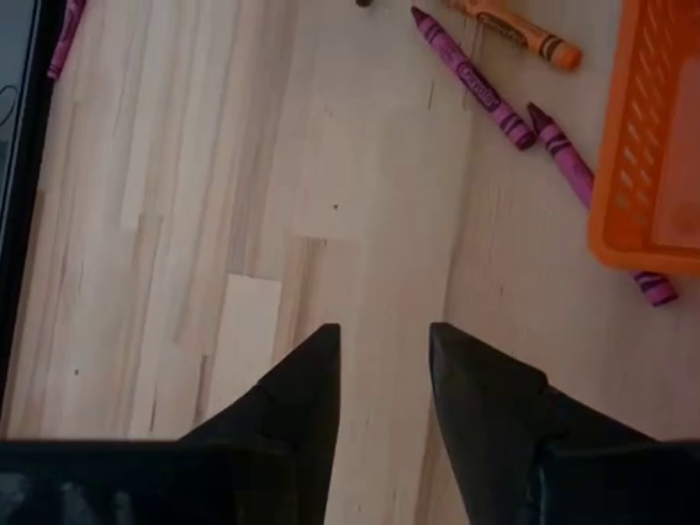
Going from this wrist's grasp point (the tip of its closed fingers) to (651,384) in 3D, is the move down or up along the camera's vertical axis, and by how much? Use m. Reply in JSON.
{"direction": "down", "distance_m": 0.023}

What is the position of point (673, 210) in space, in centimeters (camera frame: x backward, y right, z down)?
(-16.6, 11.5, -1.8)

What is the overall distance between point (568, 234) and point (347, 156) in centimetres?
11.3

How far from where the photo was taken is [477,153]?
0.208 metres

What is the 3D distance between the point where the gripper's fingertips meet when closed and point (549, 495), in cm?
5.4

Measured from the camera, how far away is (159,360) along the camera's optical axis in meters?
0.302

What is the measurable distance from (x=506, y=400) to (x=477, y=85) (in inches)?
6.68

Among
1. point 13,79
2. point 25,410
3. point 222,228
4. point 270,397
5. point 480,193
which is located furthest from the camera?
point 13,79

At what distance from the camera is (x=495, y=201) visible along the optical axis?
0.663 ft

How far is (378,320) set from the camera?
224 millimetres

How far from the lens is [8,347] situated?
0.407m

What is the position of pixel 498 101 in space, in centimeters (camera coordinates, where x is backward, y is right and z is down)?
(-19.9, 6.2, -6.8)

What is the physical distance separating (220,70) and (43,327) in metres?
0.254

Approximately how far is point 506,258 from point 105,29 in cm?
37.1

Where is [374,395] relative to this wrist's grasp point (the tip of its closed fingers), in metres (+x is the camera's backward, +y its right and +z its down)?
(-0.112, 0.001, 0.043)

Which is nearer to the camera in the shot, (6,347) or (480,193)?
(480,193)

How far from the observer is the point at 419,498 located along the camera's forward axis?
205 mm

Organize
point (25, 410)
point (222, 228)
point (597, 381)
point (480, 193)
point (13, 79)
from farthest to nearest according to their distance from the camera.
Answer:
point (13, 79), point (25, 410), point (222, 228), point (480, 193), point (597, 381)

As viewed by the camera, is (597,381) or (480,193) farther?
(480,193)

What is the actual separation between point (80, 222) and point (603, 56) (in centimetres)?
36.3

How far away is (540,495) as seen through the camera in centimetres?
6.0

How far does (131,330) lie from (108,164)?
0.429 ft

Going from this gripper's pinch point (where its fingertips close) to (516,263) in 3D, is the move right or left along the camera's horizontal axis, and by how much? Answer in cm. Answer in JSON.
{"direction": "right", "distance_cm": 5.9}

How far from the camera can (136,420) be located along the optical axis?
30.8 centimetres

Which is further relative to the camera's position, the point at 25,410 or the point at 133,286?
the point at 25,410

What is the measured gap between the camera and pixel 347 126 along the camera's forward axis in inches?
9.69

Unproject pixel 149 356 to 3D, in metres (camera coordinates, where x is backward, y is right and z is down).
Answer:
(-0.307, -0.131, 0.061)
